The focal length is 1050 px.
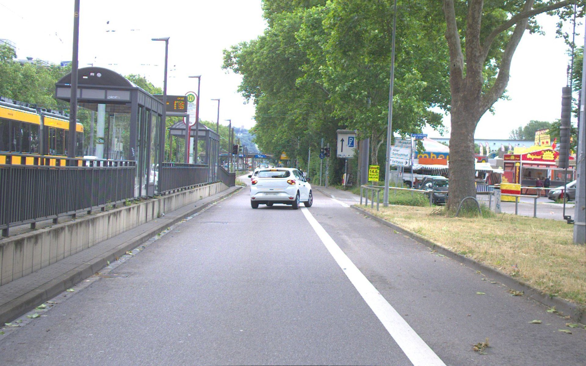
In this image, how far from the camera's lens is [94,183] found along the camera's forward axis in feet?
56.2

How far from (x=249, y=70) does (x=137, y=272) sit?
62.8 metres

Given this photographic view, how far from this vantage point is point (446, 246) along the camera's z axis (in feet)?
63.6

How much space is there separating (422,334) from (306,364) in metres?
1.96

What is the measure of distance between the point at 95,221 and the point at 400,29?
25.8 m

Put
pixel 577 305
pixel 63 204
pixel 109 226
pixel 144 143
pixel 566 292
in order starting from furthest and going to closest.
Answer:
pixel 144 143
pixel 109 226
pixel 63 204
pixel 566 292
pixel 577 305

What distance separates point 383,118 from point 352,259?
40491 millimetres

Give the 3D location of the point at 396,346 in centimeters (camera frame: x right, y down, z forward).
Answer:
(89, 140, 885)

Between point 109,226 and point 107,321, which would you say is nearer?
point 107,321

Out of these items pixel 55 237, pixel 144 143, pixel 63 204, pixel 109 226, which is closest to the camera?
pixel 55 237

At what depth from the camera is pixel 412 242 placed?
70.5 feet

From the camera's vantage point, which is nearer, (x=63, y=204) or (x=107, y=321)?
(x=107, y=321)

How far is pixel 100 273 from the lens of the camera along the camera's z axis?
1437 centimetres

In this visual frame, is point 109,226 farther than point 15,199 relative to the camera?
Yes

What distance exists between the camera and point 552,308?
1163 centimetres

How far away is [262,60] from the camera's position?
244ft

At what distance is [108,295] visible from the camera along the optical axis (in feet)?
39.9

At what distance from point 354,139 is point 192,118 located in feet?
111

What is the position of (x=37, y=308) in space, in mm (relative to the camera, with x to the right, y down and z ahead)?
(-2571, 1303, 10609)

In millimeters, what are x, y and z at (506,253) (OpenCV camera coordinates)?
(3527, 1209, 17103)

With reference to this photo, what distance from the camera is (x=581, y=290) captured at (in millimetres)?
11850

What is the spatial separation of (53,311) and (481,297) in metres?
5.05

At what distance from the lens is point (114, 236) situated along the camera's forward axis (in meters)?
18.8
